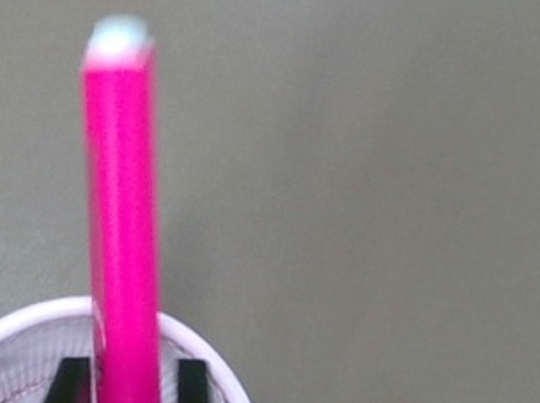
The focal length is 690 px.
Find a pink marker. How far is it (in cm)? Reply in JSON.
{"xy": [128, 326], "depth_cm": 14.7}
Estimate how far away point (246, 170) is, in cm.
30.6
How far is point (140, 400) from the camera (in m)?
0.149
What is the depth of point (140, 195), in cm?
14.6
